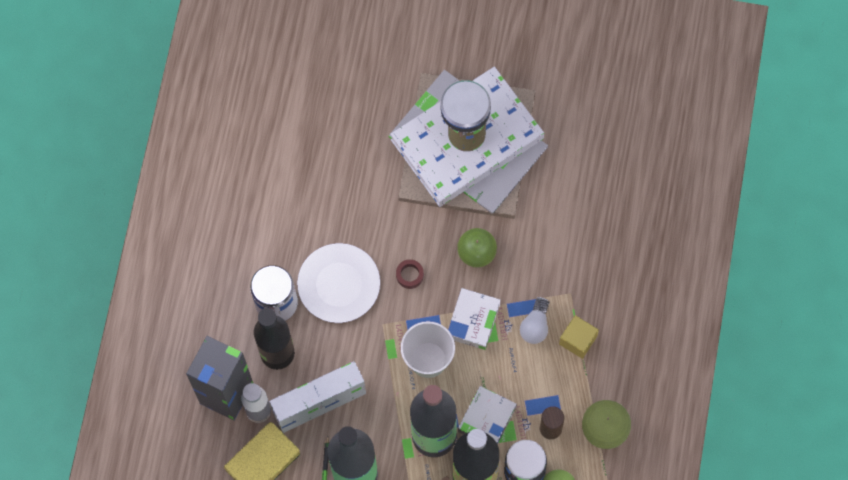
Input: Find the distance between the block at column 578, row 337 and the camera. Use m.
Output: about 3.86 meters
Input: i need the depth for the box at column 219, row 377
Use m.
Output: about 3.68 meters
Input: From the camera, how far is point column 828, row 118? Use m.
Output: about 4.74 meters
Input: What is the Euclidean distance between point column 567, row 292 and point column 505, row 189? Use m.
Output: about 0.21 meters
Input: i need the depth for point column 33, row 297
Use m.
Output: about 4.65 meters
